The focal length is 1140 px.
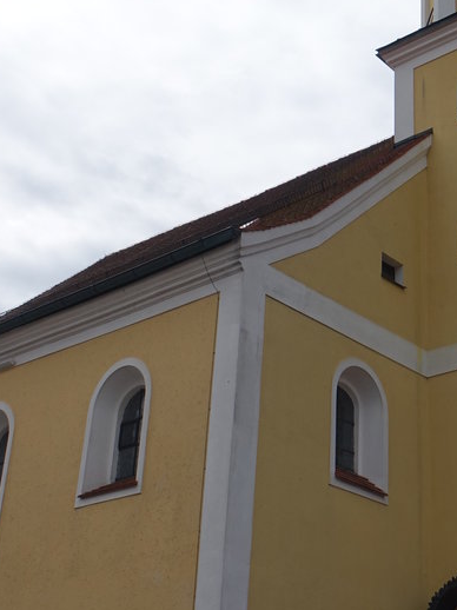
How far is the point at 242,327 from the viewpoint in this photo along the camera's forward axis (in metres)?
13.2

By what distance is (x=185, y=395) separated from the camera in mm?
13590

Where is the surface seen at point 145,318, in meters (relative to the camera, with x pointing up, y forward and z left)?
(-0.17, 14.77, 1.05)

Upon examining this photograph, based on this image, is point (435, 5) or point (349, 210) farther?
point (435, 5)

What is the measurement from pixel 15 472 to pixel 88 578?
2640 mm

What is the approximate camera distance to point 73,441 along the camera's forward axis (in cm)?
1518

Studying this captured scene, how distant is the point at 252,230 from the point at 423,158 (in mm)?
5179

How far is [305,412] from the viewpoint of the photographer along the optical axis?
45.0 ft

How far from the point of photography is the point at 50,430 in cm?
1571

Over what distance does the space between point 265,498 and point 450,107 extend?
8.24 m

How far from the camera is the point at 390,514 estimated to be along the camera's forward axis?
14.7 m

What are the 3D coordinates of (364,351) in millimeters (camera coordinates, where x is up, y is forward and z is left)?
(-623, 15157, -1819)

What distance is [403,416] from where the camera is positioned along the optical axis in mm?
15599

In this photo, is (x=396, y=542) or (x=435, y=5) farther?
(x=435, y=5)

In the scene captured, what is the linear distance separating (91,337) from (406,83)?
23.9 feet

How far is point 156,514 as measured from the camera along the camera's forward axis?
521 inches

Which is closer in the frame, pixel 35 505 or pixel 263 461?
pixel 263 461

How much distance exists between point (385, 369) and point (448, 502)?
78.2 inches

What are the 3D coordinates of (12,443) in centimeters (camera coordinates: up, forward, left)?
(-193, 1631, 299)

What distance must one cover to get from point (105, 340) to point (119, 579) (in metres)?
3.40

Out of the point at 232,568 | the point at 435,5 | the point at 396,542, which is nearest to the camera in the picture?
the point at 232,568

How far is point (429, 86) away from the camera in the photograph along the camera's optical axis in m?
18.7

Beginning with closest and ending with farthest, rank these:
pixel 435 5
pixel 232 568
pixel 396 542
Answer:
1. pixel 232 568
2. pixel 396 542
3. pixel 435 5
